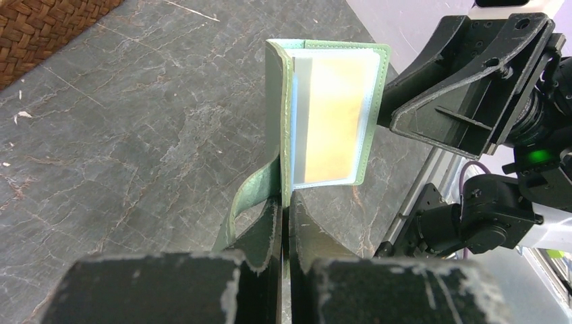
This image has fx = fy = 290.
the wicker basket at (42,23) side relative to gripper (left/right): left
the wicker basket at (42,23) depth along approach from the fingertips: 14 cm
